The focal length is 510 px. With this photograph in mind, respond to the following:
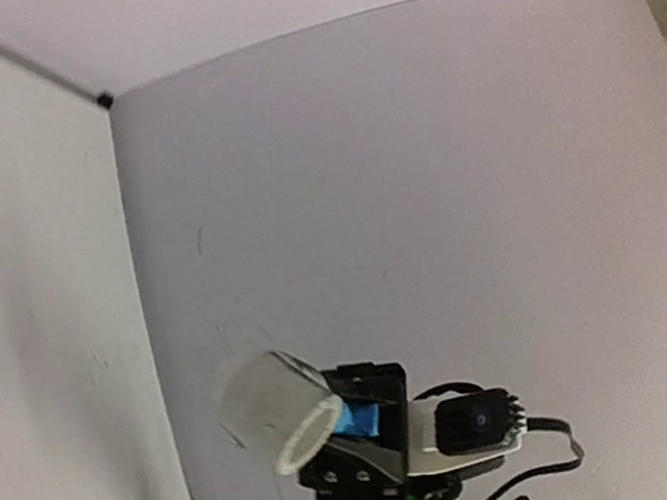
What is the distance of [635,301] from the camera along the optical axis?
0.689 meters

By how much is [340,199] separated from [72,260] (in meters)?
0.401

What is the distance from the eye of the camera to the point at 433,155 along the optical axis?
2.470 feet

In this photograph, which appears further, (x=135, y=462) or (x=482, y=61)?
(x=482, y=61)

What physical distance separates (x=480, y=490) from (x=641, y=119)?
644mm

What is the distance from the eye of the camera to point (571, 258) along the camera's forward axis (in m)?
0.710

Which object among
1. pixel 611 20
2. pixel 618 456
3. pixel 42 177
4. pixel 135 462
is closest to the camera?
pixel 42 177

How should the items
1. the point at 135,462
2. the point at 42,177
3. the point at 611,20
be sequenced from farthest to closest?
the point at 611,20
the point at 135,462
the point at 42,177

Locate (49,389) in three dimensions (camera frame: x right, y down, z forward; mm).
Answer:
(-325, 158, 502)

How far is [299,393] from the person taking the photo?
0.196 metres

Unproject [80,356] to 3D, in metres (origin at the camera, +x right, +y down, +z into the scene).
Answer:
(-0.321, 0.134, 0.578)

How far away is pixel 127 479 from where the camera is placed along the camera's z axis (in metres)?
0.591

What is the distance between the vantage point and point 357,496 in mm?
300

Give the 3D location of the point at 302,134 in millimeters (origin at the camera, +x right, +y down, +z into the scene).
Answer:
(-48, -183, 785)

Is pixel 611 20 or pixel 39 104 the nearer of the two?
pixel 39 104

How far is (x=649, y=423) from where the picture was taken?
0.670m

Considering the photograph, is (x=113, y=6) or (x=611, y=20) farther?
(x=611, y=20)

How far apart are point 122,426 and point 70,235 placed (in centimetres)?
27.3

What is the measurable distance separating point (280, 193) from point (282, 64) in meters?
0.221

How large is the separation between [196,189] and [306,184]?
0.601 feet

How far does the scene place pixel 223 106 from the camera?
808mm

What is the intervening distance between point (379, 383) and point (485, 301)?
0.466 m

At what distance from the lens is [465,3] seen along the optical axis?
76.0 cm
